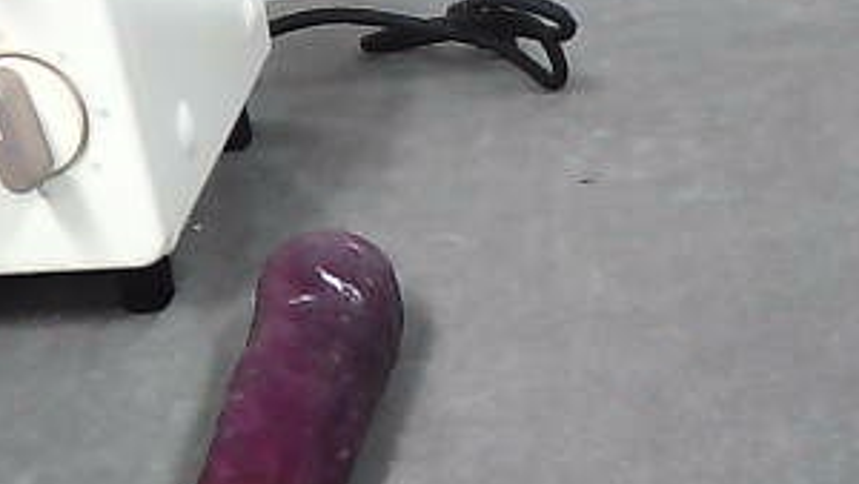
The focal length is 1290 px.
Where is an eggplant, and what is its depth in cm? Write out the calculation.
Pixel: (319, 359)
Opposite edges: (213, 438), (346, 482)
Span in the image = √((346 - 213)² + (482 - 438)²) = 140 px
Physical span ≈ 3.5 cm
Distance from the camera = focal length × physical span / span in the image = 1290 × 3.5 / 140 = 32.2 cm
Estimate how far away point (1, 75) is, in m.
0.37
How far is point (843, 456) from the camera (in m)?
0.36
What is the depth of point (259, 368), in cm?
34.0
